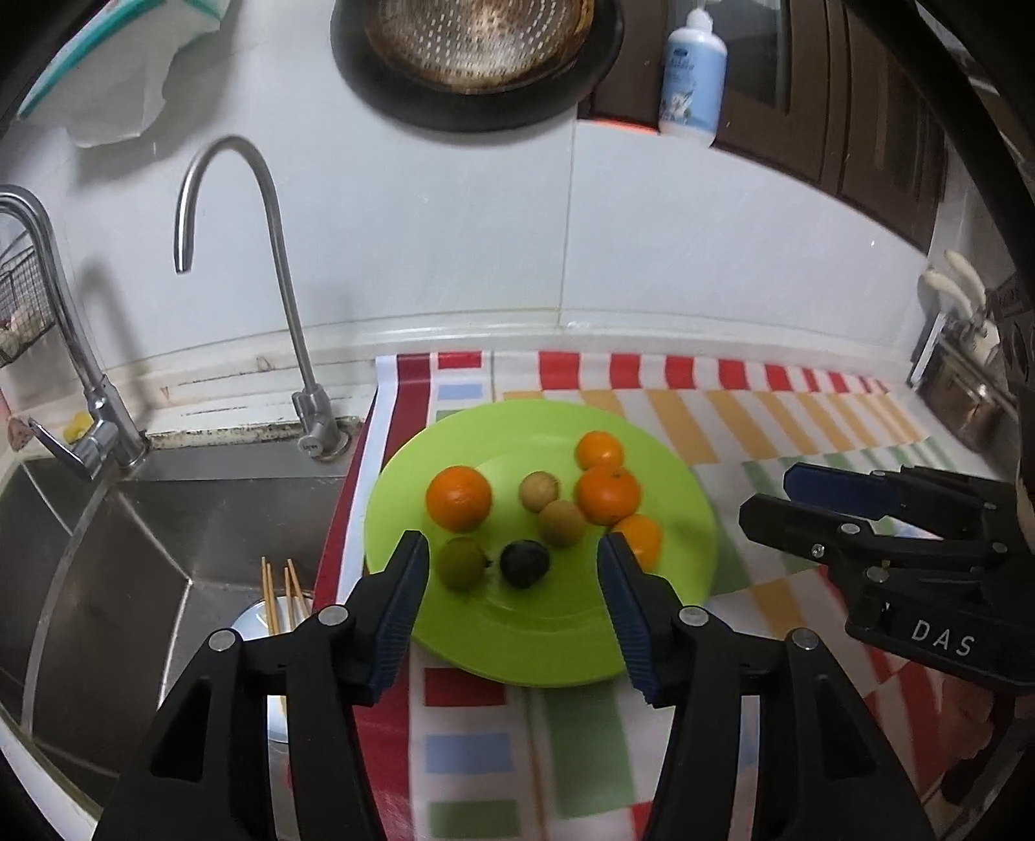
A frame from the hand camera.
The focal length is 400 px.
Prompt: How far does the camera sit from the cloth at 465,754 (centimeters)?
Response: Approximately 14.3 centimeters.

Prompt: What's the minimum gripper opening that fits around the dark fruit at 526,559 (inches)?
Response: Maybe 1.1 inches.

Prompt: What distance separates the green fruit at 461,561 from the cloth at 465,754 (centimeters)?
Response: They're about 10.3 centimeters apart.

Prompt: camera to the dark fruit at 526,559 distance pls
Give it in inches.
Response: Depth: 8.0 inches.

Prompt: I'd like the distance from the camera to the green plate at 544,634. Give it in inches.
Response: Maybe 7.3 inches.

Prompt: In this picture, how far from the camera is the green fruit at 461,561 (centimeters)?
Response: About 20.2 centimeters.

